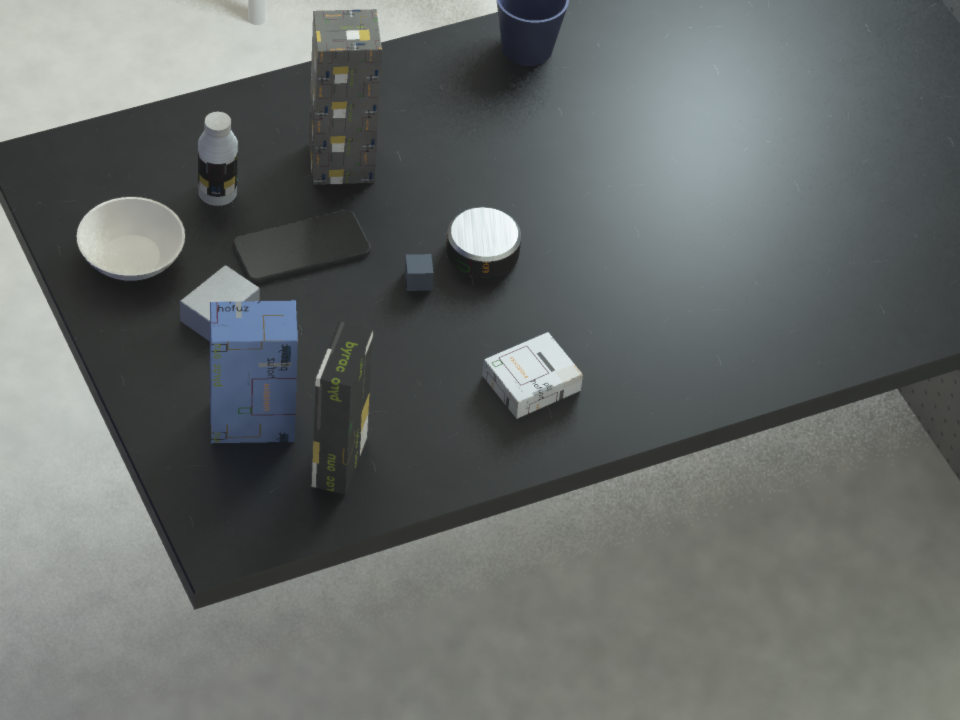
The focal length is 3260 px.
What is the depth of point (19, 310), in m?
4.53
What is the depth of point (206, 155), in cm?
373.3
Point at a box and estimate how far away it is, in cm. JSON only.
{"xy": [253, 371], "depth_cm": 347.0}
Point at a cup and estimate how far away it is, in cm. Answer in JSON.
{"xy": [530, 29], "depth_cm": 391.5}
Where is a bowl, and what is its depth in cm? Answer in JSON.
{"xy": [130, 238], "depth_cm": 374.2}
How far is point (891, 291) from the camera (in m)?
3.77
